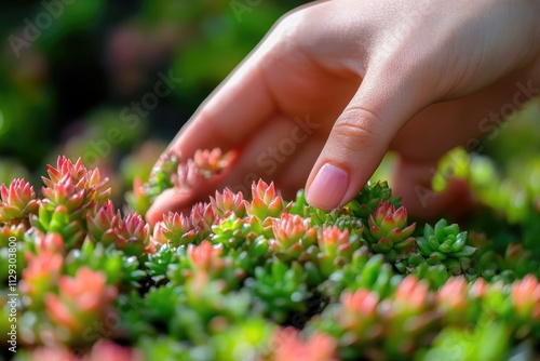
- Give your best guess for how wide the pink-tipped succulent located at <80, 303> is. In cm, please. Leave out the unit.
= 2
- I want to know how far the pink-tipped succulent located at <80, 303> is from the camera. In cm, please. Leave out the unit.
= 28
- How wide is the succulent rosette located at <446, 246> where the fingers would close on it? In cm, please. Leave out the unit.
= 2
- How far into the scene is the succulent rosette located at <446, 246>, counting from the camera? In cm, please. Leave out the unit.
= 34
